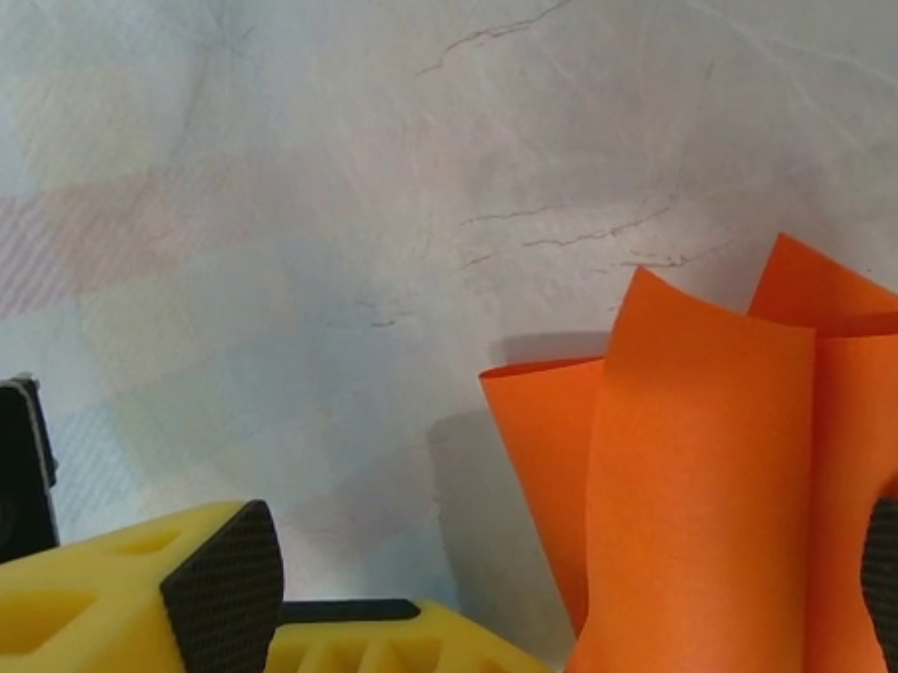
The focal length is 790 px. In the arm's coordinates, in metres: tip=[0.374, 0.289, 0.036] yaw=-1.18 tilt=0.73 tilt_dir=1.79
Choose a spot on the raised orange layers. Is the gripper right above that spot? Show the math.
Raised orange layers: pixel (731, 460)
Where the gripper would land: (587, 528)
Gap right in the image ~ 0.016 m
Gap up in the image ~ 0.015 m
Image right, in the arm's axes = (cos(yaw), sin(yaw)) = (cos(-1.18), sin(-1.18)) = (0.381, -0.925)
Image up, in the arm's axes = (-sin(yaw), cos(yaw)) = (0.925, 0.381)
Move = gap right * image right + gap up * image up = 0.016 * (0.381, -0.925) + 0.015 * (0.925, 0.381) = (0.020, -0.009) m
Goal = tip + move = (0.374, 0.289) + (0.020, -0.009) = (0.394, 0.280) m
Distance to move = sqrt(0.020**2 + (-0.009)**2) = 0.022 m
Lined up (within 0.02 m)? 0.022 >= 0.02, so no
